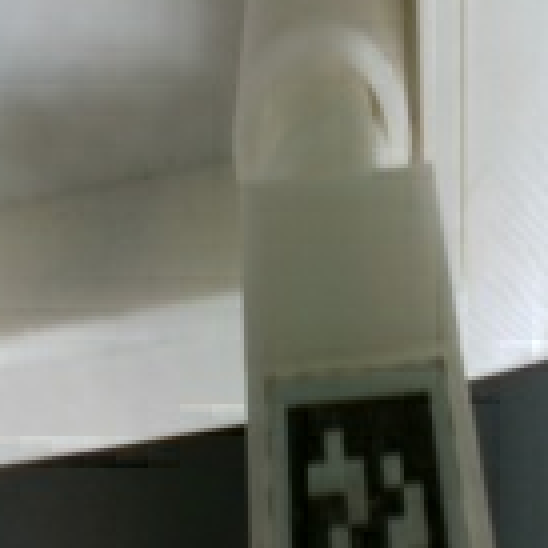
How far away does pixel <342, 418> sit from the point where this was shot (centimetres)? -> 8.5
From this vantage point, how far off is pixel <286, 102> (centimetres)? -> 11.0
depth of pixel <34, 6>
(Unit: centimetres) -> 14.1
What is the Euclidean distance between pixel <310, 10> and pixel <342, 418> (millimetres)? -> 44
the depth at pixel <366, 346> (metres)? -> 0.088
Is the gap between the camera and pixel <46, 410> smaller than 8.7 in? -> yes
